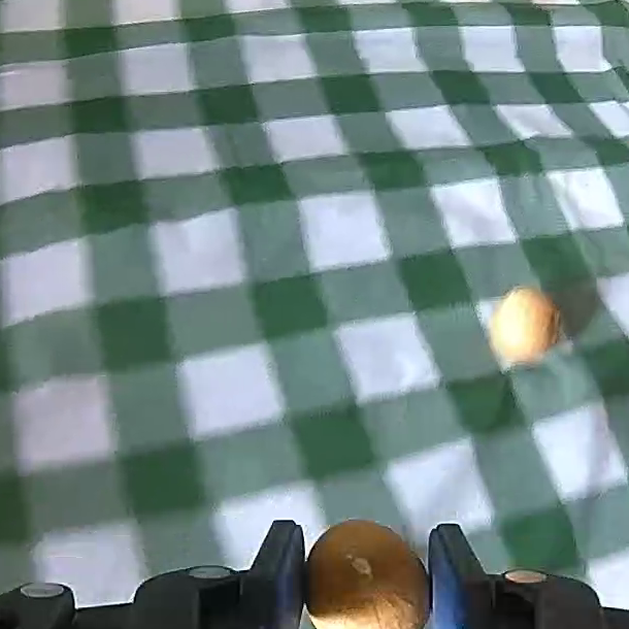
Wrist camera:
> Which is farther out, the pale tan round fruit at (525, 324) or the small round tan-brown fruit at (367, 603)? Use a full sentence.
Given the pale tan round fruit at (525, 324) and the small round tan-brown fruit at (367, 603), the farther one from the lens is the pale tan round fruit.
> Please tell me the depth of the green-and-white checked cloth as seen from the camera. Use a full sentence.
In camera coordinates, the green-and-white checked cloth has a depth of 29.4 cm.
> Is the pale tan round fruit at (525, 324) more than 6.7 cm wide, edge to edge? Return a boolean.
false
